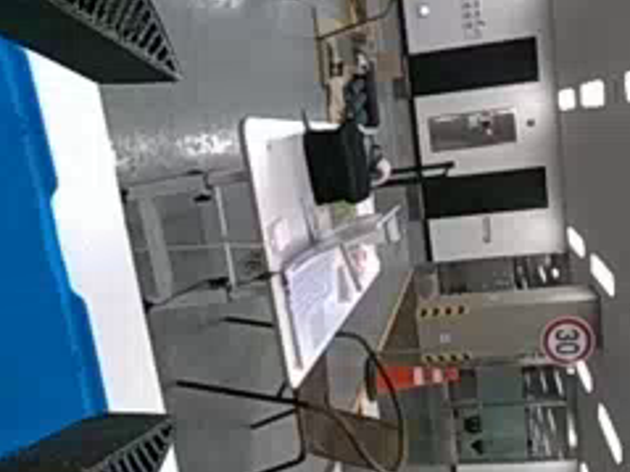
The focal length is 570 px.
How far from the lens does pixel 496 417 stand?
10568 mm

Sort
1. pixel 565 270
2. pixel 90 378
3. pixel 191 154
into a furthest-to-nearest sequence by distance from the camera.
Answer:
pixel 565 270 → pixel 191 154 → pixel 90 378

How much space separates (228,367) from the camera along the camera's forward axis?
2.586 meters

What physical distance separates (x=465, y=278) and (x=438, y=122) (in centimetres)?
292.7

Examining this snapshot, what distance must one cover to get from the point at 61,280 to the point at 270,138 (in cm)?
90.8

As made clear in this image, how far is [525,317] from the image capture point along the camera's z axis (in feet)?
26.213

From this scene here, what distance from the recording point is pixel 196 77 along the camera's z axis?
8.715 ft

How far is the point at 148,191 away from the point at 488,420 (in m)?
10.604

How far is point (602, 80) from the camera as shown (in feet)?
20.967

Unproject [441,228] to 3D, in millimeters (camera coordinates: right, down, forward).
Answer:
(2277, -143, 10019)

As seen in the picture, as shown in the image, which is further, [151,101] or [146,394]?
[151,101]

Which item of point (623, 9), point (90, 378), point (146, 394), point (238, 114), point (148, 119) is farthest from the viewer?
point (623, 9)

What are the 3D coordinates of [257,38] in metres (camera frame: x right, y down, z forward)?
(-0.323, -1.151, 3.405)

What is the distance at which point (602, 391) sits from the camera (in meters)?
7.935

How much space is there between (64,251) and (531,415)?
446.43 inches

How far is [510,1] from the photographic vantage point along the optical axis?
8.177 m

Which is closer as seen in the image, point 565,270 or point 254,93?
point 254,93

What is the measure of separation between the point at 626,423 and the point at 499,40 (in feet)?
18.803

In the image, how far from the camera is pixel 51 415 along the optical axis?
472 mm

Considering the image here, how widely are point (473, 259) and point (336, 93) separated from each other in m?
6.023

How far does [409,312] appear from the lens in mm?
8403

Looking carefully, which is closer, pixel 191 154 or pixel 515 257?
pixel 191 154

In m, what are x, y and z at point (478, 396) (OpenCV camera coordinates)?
(3.186, 3.134, 10.725)
